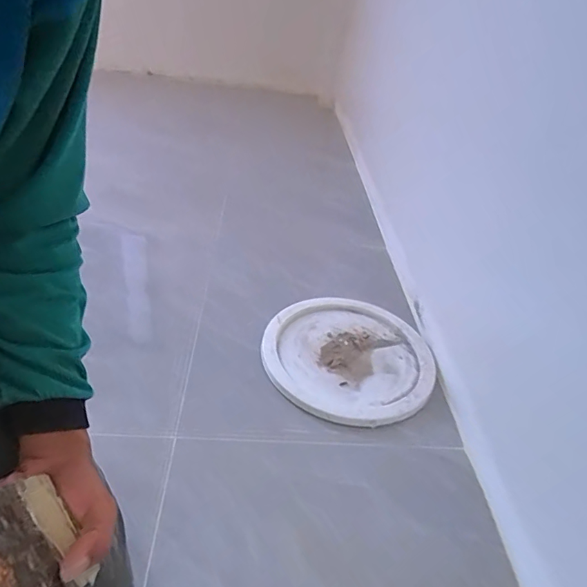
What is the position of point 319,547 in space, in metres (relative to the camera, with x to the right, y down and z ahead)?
(0.030, 0.297, 0.514)

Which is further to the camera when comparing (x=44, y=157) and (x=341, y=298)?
(x=341, y=298)

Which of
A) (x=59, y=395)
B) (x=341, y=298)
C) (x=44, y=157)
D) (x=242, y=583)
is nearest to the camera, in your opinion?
(x=44, y=157)

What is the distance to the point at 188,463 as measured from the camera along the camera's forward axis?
22.73 inches

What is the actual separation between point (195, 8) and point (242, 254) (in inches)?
31.74

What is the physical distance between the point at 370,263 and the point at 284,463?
0.577 m

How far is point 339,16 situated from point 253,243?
1.874ft

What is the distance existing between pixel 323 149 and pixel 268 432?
104.1 centimetres

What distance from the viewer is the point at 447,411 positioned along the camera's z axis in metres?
0.693

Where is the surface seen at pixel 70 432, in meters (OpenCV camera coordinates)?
(-0.187, 0.117, 0.370)

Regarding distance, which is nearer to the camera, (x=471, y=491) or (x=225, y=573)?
(x=225, y=573)

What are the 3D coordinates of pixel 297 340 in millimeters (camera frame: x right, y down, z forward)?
(8, 85, 790)

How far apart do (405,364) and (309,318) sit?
19.4 cm

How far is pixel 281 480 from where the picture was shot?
0.570m

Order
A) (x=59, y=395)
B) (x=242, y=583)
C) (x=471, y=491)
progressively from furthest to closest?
(x=471, y=491) → (x=242, y=583) → (x=59, y=395)

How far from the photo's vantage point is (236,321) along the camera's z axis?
81.3 cm

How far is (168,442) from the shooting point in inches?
23.51

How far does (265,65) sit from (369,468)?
4.086 feet

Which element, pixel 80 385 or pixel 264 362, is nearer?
pixel 80 385

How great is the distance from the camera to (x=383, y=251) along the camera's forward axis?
1.083 m

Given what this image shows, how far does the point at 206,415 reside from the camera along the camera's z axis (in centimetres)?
63.8

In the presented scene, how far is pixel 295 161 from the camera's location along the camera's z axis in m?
1.404

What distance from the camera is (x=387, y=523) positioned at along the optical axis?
0.541 m
